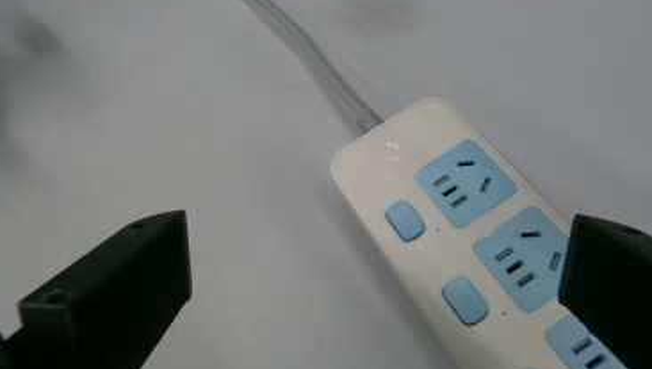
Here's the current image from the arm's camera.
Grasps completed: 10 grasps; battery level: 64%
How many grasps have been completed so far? 10 grasps
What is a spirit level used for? It is used to check whether a surface is perfectly horizontal or vertical.
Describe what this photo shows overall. A white power strip with blue sockets and switches lies at an angle on a pale surface, with a grey cable running from its upper end. Black gripper fingers come in from the left and right edges. The lower part of the power strip is cut off by the edge of the photo.
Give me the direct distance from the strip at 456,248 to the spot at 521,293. 3.0 cm
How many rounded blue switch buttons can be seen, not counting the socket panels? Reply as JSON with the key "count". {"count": 2}
